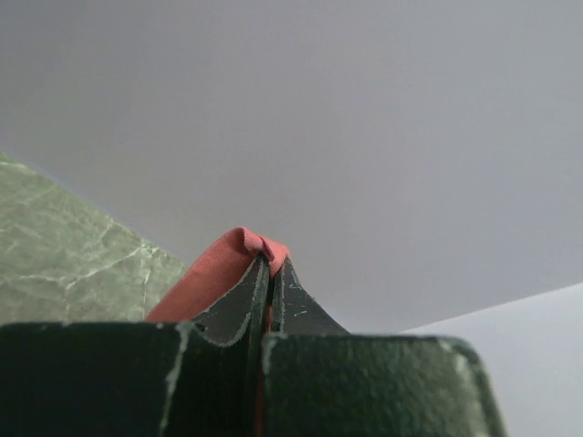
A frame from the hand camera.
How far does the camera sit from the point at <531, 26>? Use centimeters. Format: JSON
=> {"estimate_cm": 41.5}
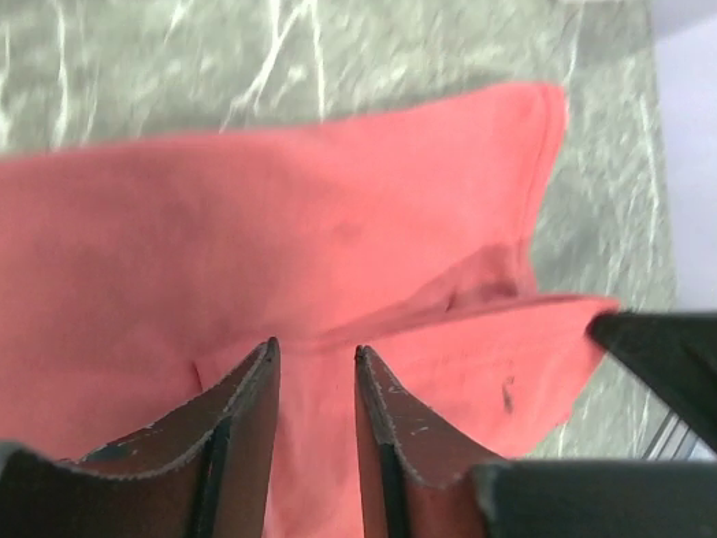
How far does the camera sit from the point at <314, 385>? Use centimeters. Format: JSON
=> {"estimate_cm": 19.8}
